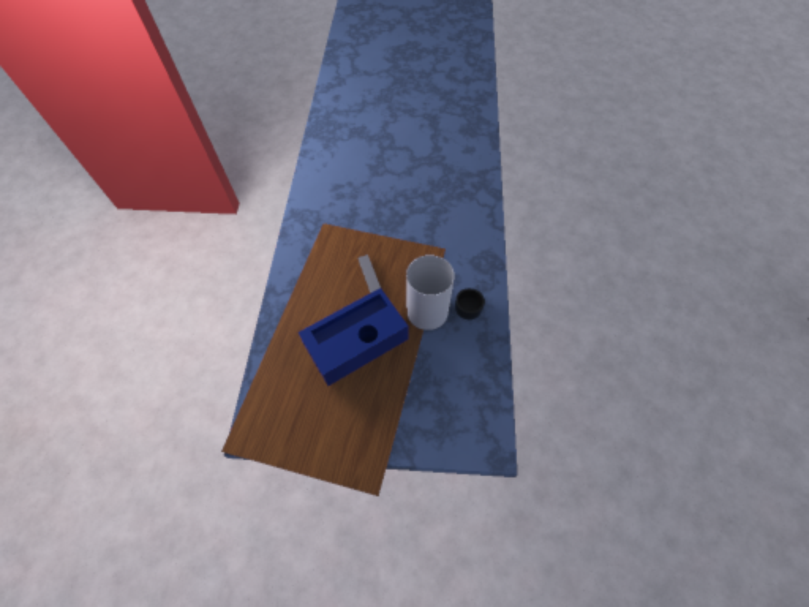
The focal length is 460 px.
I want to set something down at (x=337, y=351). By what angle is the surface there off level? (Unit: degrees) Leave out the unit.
0
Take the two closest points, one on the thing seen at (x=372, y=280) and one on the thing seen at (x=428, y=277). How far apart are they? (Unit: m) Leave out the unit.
0.059
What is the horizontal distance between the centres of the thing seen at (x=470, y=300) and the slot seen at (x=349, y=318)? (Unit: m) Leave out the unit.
0.237
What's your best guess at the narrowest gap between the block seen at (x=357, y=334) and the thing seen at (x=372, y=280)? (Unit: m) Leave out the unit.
0.016
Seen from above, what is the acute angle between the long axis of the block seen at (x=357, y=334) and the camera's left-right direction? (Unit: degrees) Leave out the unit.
33
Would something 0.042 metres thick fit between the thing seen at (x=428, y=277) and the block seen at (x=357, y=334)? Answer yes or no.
no
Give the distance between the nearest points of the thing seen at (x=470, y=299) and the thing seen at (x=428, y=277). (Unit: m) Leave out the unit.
0.014
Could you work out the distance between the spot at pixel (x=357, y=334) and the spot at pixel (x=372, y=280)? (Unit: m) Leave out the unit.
0.152
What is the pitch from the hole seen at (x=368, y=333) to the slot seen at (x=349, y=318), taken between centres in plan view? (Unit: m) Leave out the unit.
0.047
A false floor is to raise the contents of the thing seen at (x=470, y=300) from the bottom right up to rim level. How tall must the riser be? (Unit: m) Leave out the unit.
0.025
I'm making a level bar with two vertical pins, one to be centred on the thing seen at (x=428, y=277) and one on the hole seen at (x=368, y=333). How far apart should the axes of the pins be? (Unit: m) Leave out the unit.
0.137
